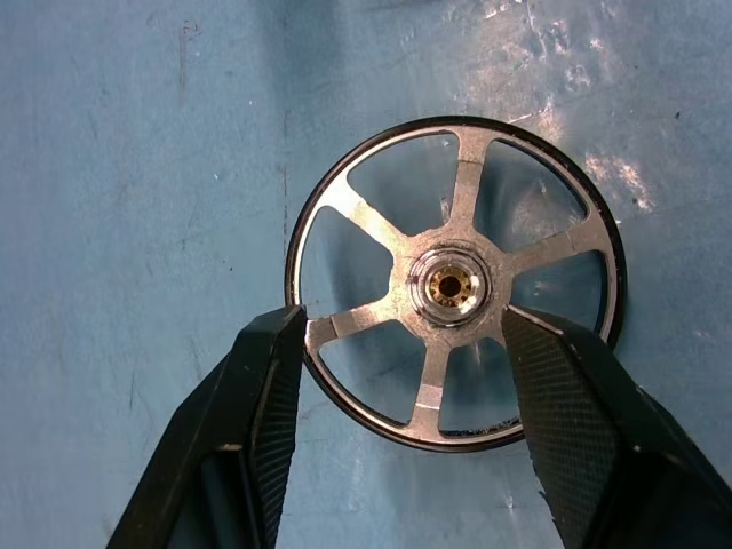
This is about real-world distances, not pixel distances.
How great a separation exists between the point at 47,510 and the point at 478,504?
22.0cm

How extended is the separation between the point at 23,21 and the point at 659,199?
308 mm

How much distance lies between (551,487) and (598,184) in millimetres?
77

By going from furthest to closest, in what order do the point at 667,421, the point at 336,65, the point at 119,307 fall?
the point at 119,307 > the point at 336,65 > the point at 667,421

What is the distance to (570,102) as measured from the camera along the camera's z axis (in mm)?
121

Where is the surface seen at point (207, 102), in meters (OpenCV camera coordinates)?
(-0.063, -0.071, 0.178)

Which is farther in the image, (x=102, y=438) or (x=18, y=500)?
(x=18, y=500)

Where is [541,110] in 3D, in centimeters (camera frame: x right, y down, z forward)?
(4.9, -4.7, 12.4)

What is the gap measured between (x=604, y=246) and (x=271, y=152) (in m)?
0.115

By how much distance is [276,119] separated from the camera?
163 mm

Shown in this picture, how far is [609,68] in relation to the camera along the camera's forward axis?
0.384 ft

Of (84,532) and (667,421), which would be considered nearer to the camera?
(667,421)

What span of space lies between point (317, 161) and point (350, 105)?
0.071 ft

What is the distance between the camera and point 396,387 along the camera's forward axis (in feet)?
0.463

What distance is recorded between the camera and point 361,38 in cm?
14.9

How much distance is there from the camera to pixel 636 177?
0.373 ft

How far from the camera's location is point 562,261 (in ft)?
0.392

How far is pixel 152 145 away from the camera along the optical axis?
19.1cm

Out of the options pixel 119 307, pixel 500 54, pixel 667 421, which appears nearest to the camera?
pixel 667 421

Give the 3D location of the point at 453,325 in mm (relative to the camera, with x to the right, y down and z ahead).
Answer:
(21, 11, 107)

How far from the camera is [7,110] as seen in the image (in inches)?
9.48

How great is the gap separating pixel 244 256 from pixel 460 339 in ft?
0.309
